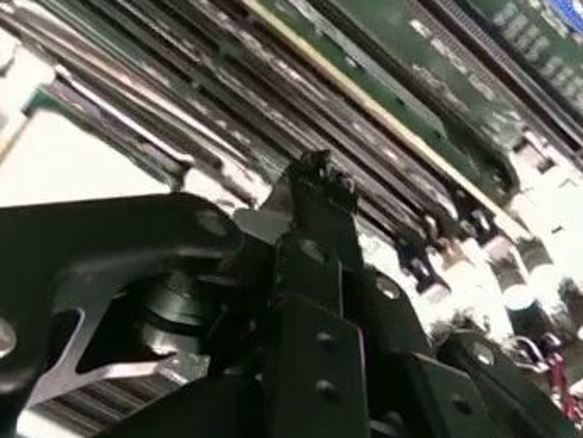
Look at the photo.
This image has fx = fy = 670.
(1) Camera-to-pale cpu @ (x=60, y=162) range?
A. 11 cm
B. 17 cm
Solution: B. 17 cm
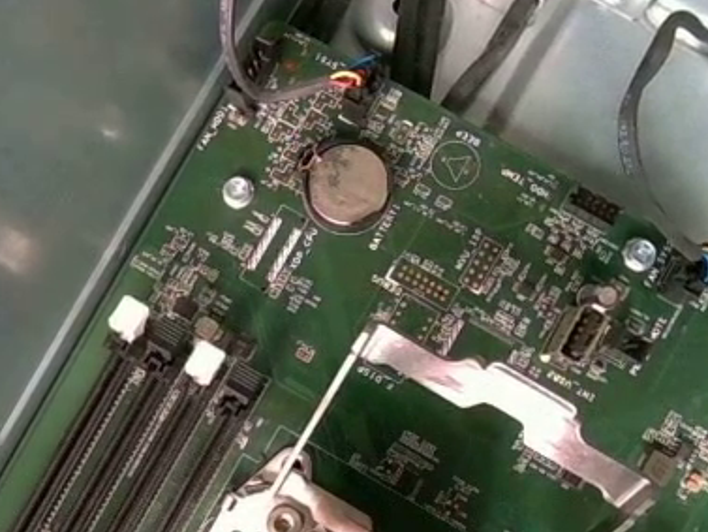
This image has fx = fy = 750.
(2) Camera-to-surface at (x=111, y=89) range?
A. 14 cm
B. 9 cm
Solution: A. 14 cm
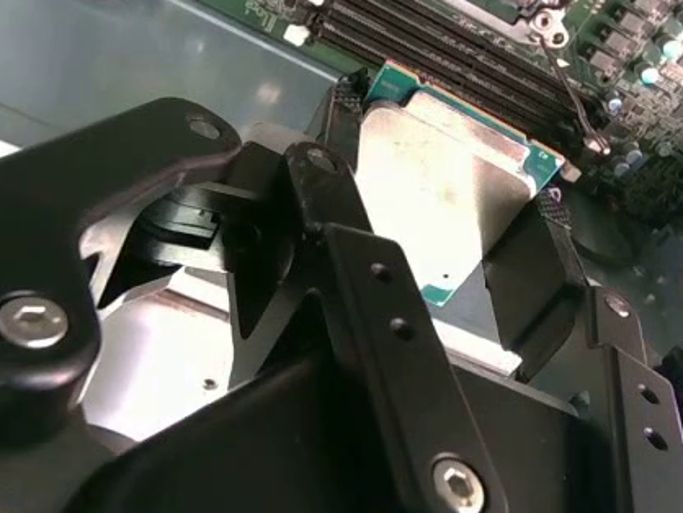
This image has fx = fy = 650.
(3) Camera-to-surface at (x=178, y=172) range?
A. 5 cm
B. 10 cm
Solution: B. 10 cm
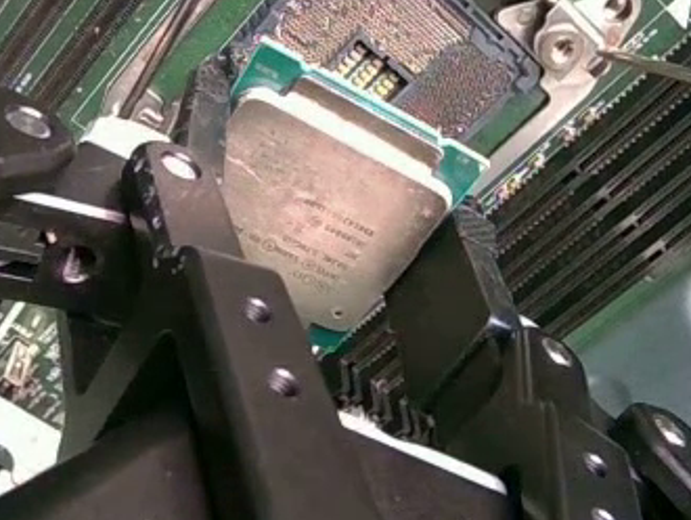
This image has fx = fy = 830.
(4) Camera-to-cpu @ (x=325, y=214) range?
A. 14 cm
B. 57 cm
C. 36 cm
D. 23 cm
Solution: A. 14 cm
